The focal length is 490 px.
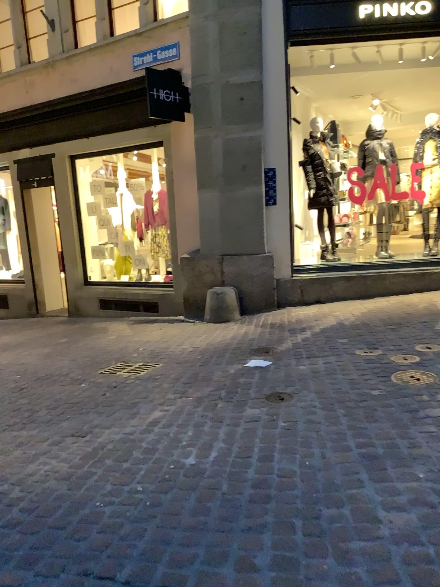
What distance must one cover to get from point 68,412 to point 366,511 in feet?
6.98

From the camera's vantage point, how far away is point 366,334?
443 centimetres

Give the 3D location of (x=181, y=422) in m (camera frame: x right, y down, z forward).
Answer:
(-0.23, 0.82, 2.95)

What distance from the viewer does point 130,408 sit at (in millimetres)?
3268

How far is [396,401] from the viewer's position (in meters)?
2.89

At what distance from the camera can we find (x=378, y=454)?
2.29 m

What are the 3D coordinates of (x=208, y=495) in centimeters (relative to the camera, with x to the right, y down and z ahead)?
(-4, 89, 208)

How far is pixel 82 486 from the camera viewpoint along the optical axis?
7.40 feet

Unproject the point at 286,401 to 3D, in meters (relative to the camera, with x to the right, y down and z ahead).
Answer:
(0.43, 0.73, 3.11)

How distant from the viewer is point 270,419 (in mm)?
2846

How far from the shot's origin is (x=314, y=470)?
7.25 feet

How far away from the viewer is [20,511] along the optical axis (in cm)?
209

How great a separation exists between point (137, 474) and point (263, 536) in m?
0.78

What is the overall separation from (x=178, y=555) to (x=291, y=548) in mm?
395

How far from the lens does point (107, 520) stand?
6.41 ft

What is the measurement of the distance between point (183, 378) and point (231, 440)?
1239 millimetres
